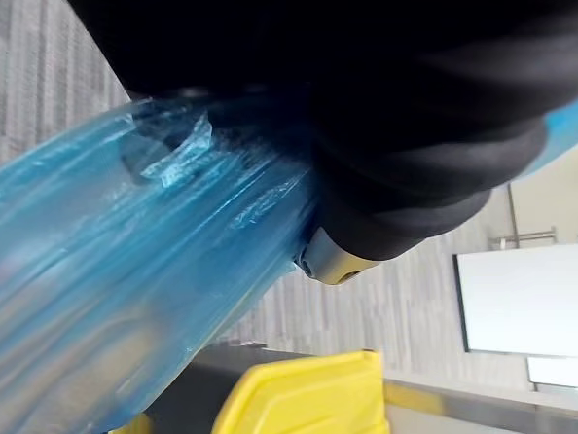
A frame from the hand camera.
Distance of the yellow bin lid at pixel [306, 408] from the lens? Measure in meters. 0.341 m or so.
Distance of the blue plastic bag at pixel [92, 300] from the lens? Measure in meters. 0.085 m or so.
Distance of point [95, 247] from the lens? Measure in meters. 0.081 m or so.
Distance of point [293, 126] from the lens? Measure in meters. 0.088 m or so.
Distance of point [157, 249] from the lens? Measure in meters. 0.086 m or so.
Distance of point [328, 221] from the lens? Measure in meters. 0.089 m or so.
